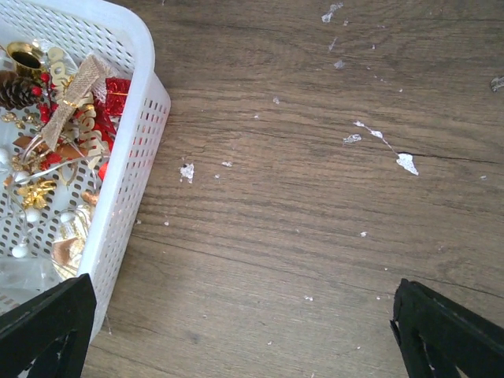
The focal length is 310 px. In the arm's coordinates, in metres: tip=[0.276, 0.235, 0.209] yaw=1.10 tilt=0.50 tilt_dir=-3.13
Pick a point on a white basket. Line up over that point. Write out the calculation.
White basket: pixel (83, 27)
Going straight down, the gripper lands at: (307, 226)
Gap right in the image: about -0.164 m
Gap up in the image: about 0.161 m
Image right, in the arm's axes = (cos(yaw), sin(yaw)) = (cos(1.10), sin(1.10)) = (0.454, 0.891)
Image up, in the arm's axes = (-sin(yaw), cos(yaw)) = (-0.891, 0.454)
Move = gap right * image right + gap up * image up = -0.164 * (0.454, 0.891) + 0.161 * (-0.891, 0.454) = (-0.218, -0.073) m
Goal = tip + move = (0.276, 0.235) + (-0.218, -0.073) = (0.058, 0.162) m
Length of the move = sqrt((-0.218)^2 + (-0.073)^2) = 0.230 m
Lined up before the move (within 0.02 m)? 0.230 >= 0.02, so no
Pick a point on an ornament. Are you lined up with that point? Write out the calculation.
Ornament: pixel (118, 87)
Going straight down, the gripper lands at: (307, 226)
Gap right in the image: about -0.162 m
Gap up in the image: about 0.127 m
Image right, in the arm's axes = (cos(yaw), sin(yaw)) = (cos(1.10), sin(1.10)) = (0.454, 0.891)
Image up, in the arm's axes = (-sin(yaw), cos(yaw)) = (-0.891, 0.454)
Move = gap right * image right + gap up * image up = -0.162 * (0.454, 0.891) + 0.127 * (-0.891, 0.454) = (-0.187, -0.087) m
Goal = tip + move = (0.276, 0.235) + (-0.187, -0.087) = (0.089, 0.148) m
Length of the move = sqrt((-0.187)^2 + (-0.087)^2) = 0.206 m
Lined up (within 0.02 m)? 0.206 >= 0.02, so no
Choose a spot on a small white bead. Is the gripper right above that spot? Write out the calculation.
Small white bead: pixel (20, 251)
Going straight down, the gripper lands at: (307, 226)
Gap right in the image: about -0.319 m
Gap up in the image: about -0.035 m
Image right, in the arm's axes = (cos(yaw), sin(yaw)) = (cos(1.10), sin(1.10)) = (0.454, 0.891)
Image up, in the arm's axes = (-sin(yaw), cos(yaw)) = (-0.891, 0.454)
Move = gap right * image right + gap up * image up = -0.319 * (0.454, 0.891) + (-0.035) * (-0.891, 0.454) = (-0.114, -0.300) m
Goal = tip + move = (0.276, 0.235) + (-0.114, -0.300) = (0.162, -0.065) m
Length of the move = sqrt((-0.114)^2 + (-0.300)^2) = 0.321 m
Lined up (within 0.02 m)? 0.321 >= 0.02, so no
